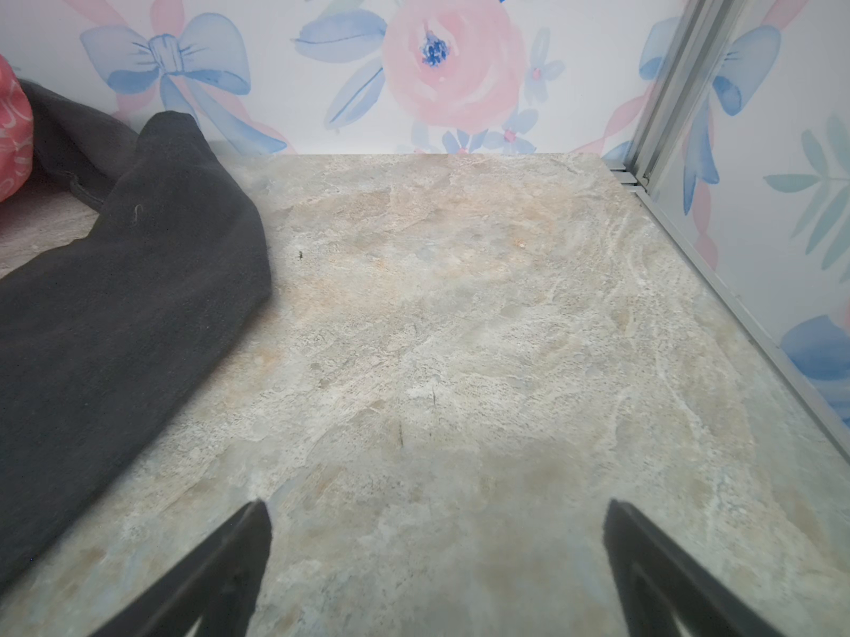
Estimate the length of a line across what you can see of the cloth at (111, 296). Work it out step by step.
Real size ~ 30.2 cm
Edges: (20, 571), (173, 112)
Size in pixels = sqrt((173 - 20)**2 + (571 - 112)**2) = 484 px
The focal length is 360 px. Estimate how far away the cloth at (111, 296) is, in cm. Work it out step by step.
Depth = focal length * real size / size in pixels = 360 * 30.2 / 484 = 22.5 cm
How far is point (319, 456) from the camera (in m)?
0.178
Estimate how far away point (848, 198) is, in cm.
24.9
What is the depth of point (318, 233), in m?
0.292
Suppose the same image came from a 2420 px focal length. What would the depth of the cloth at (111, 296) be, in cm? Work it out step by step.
Depth = focal length * real size / size in pixels = 2420 * 30.2 / 484 = 151.0 cm
